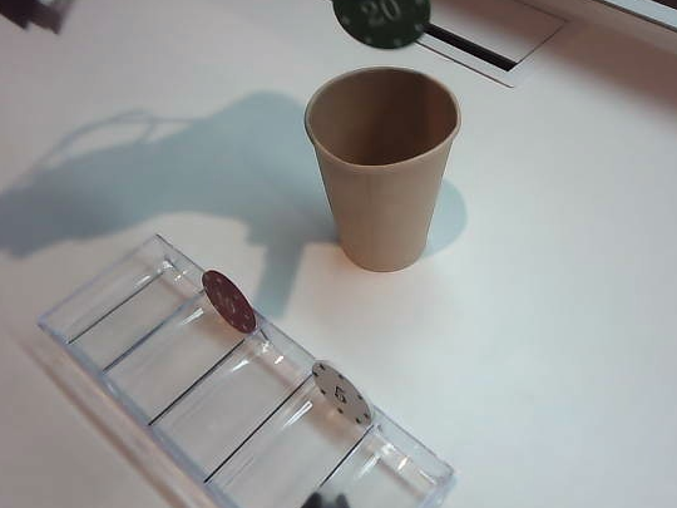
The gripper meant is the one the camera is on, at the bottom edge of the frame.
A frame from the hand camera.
Prompt: Sideways move to line up with the cup, please.
Response: 0.7 cm to the right

Prompt: Please report the distance between the lens and the chip.
Response: 22.1 cm

Prompt: How far up or down in the gripper frame must the TCP shift to be aligned with the chip?
Response: 5.4 cm up

Prompt: By how much, and which way, is the chip off to the side of the gripper?
Response: 0.6 cm to the right

